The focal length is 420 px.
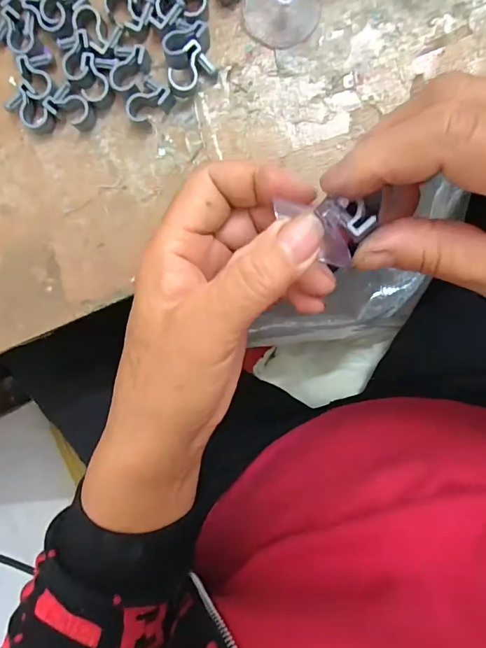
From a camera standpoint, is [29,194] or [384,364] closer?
[29,194]

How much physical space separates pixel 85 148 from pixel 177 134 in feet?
0.176

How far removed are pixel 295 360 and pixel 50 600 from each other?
1.136ft

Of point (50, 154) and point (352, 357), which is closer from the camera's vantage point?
point (50, 154)

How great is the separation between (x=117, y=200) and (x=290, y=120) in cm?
10.4

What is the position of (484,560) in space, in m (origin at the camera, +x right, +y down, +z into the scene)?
(0.116, 0.114, 0.204)

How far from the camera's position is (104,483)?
0.617ft

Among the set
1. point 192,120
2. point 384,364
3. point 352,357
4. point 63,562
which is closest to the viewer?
point 63,562

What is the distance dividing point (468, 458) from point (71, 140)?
0.301 m

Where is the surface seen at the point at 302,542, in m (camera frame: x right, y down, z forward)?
(0.035, 0.128, 0.248)

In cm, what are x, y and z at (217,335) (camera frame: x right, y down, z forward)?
(-0.9, 0.4, 14.8)

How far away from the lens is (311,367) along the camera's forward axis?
1.614 ft

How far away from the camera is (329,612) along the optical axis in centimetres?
20.9

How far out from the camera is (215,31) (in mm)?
227

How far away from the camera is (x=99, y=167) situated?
23.8cm

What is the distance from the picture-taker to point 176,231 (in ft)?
0.544

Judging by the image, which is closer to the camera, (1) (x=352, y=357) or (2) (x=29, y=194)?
(2) (x=29, y=194)

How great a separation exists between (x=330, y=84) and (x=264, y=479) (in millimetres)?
255

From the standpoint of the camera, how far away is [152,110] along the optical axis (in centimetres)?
23.3

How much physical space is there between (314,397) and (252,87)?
310 mm

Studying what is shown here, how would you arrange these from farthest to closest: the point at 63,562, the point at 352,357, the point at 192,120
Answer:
the point at 352,357
the point at 192,120
the point at 63,562

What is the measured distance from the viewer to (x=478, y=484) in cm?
24.0

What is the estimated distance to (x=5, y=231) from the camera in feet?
0.805
